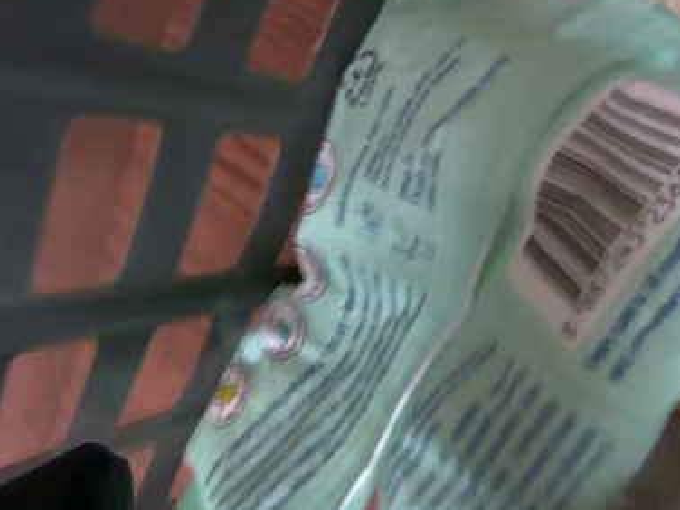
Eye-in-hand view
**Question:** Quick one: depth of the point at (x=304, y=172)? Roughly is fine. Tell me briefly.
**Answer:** Roughly 0.11m from the viewpoint.

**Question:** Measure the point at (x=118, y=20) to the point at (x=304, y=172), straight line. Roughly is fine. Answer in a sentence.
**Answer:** My estimate is 0.04m.

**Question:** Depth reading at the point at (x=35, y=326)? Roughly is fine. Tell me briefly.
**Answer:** Roughly 0.09m.

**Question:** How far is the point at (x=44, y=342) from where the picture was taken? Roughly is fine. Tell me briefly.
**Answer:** Estimated at 0.09m.

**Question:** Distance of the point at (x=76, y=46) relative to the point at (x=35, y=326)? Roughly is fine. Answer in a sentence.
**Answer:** It's about 0.04m.

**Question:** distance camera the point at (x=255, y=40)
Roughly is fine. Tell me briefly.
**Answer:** Looks like 0.08m.

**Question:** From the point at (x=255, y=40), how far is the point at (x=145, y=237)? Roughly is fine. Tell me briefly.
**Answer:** Approximately 0.03m.

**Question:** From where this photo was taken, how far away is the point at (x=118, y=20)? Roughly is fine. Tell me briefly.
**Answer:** Around 0.07m.

